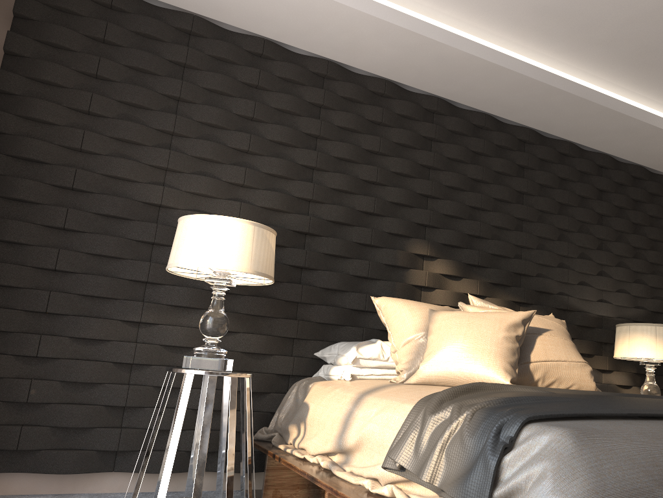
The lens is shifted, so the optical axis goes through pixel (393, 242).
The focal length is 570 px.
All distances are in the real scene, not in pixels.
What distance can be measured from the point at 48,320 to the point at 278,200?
1260 mm

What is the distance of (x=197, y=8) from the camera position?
311 cm

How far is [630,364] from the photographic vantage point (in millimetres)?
4356

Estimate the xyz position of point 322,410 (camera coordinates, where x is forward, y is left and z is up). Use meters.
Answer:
(2.51, 0.32, -0.74)

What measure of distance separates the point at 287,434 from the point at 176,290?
0.91m

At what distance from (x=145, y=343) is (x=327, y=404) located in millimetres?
983

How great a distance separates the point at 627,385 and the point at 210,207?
3.23 meters

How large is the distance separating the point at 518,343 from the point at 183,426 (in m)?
1.68

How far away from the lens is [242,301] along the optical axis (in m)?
3.05

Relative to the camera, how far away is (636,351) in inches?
147

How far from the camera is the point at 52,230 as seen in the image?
270cm

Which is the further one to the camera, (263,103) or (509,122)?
(509,122)

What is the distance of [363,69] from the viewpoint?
360 cm

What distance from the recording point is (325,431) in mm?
2398

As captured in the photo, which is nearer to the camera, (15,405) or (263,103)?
(15,405)

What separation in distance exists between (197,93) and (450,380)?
203cm

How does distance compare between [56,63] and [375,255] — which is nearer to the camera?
[56,63]

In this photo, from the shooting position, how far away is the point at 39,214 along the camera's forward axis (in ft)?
8.75

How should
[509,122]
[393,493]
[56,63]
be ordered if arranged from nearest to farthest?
[393,493] → [56,63] → [509,122]

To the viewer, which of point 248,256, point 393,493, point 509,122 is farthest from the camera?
point 509,122

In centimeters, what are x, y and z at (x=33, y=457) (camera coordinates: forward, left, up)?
(252, 160, -95)

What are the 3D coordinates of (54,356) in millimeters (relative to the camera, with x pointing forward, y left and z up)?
(2598, 1552, -518)

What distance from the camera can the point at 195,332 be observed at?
2897mm
